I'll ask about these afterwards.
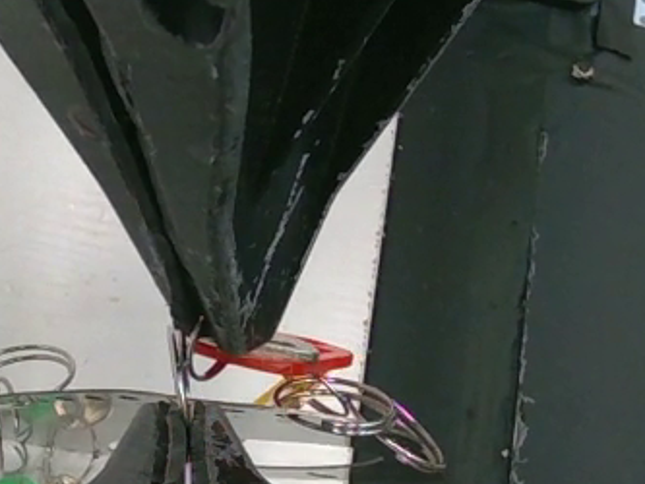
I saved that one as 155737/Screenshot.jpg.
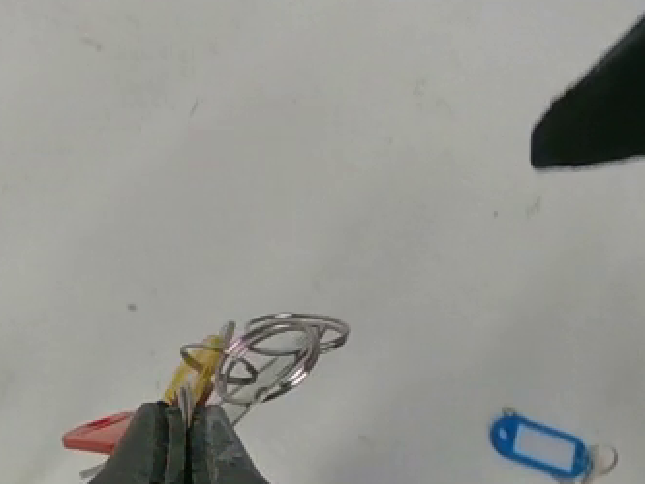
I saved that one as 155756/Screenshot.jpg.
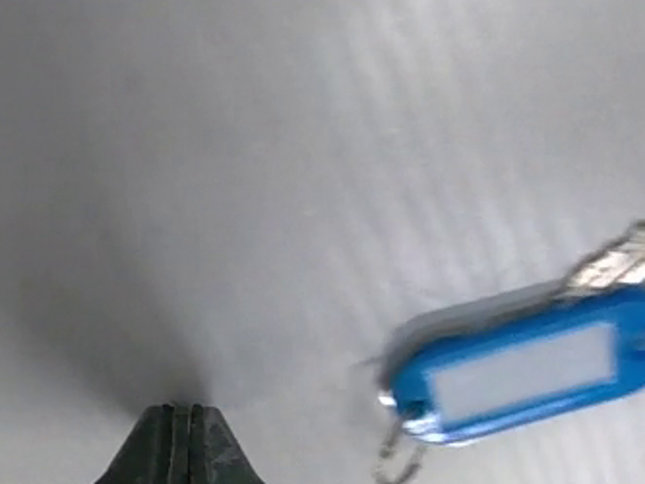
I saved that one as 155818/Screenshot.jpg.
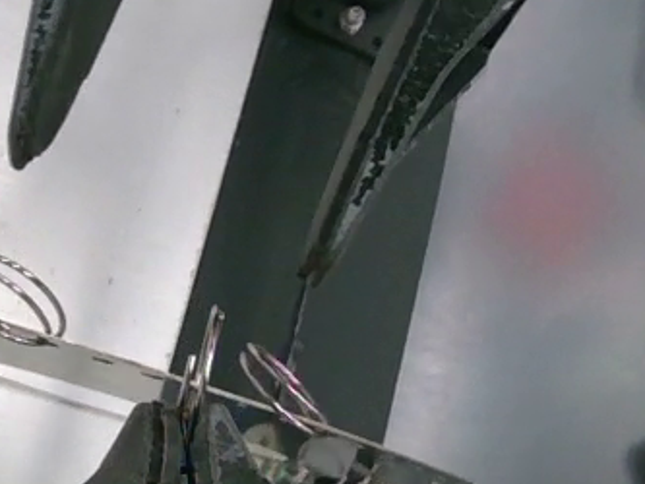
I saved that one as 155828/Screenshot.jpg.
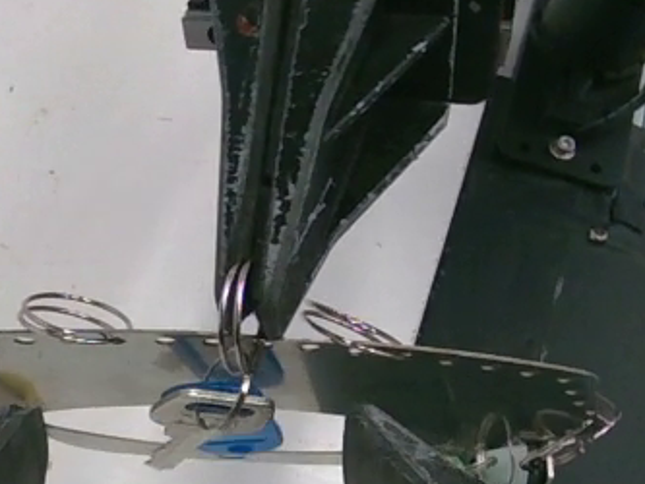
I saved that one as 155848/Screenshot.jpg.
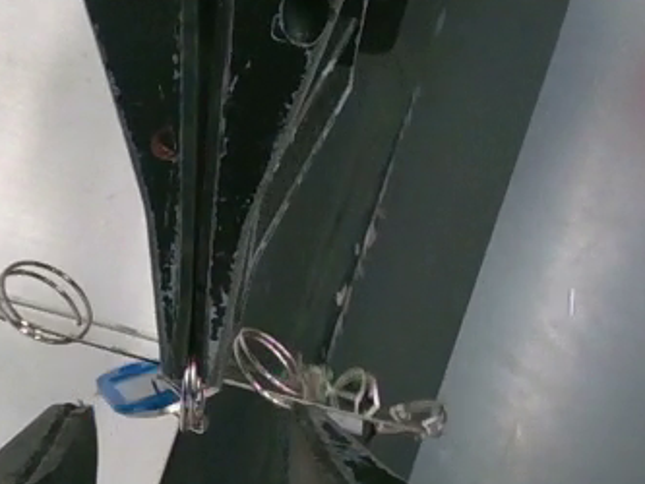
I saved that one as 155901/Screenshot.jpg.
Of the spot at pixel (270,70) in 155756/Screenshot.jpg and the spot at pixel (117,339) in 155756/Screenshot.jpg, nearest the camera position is the spot at pixel (117,339) in 155756/Screenshot.jpg.
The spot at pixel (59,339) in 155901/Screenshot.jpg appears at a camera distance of thirty-nine centimetres.
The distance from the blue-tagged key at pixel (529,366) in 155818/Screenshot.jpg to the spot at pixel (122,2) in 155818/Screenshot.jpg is nine centimetres.
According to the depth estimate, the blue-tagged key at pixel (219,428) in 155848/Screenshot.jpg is eighteen centimetres from the camera.
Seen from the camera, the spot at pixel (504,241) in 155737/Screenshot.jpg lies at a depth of thirty-six centimetres.
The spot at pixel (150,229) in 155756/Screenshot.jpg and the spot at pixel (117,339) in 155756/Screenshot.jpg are six centimetres apart.
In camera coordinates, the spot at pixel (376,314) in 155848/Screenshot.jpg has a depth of forty-four centimetres.
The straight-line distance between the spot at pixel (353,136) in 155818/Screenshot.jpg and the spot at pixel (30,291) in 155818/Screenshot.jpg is five centimetres.
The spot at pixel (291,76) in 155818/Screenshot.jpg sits eleven centimetres from the camera.
